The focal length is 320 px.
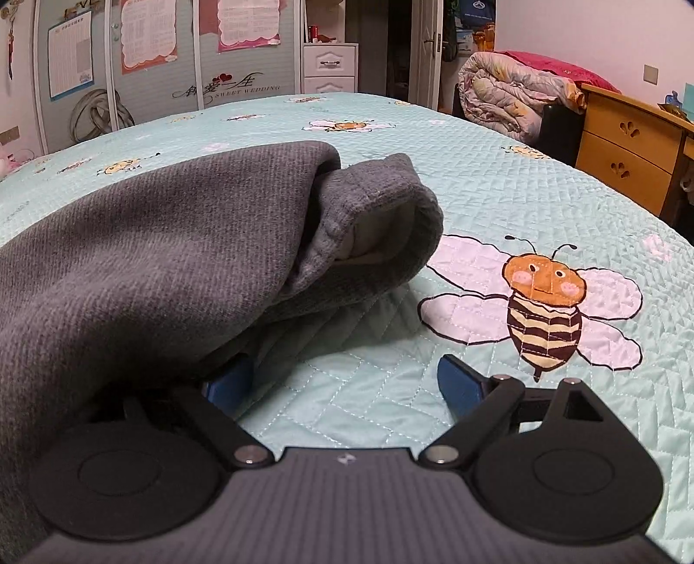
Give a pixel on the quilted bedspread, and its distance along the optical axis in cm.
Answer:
(498, 182), 34.7 cm

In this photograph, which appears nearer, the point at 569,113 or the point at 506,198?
the point at 506,198

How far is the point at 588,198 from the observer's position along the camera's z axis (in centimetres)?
32.2

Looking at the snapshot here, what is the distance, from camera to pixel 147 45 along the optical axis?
140.8 centimetres

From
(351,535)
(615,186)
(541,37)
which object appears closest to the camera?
(351,535)

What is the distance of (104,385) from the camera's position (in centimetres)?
7.6

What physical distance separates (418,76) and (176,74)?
79.63 inches

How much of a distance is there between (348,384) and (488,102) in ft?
4.731

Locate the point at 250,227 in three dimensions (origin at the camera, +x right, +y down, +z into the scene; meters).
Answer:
(-0.038, -0.022, 0.121)

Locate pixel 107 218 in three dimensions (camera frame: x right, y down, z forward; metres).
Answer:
(-0.088, -0.024, 0.092)

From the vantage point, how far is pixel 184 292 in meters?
0.093

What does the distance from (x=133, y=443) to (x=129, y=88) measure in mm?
2518

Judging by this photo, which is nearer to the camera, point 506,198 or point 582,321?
point 582,321

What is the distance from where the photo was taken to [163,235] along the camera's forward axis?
4.02 inches

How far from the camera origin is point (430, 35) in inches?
75.62

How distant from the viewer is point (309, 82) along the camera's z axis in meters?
1.927

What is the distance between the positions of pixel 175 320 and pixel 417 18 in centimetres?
334.0

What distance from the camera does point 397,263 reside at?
5.31 inches
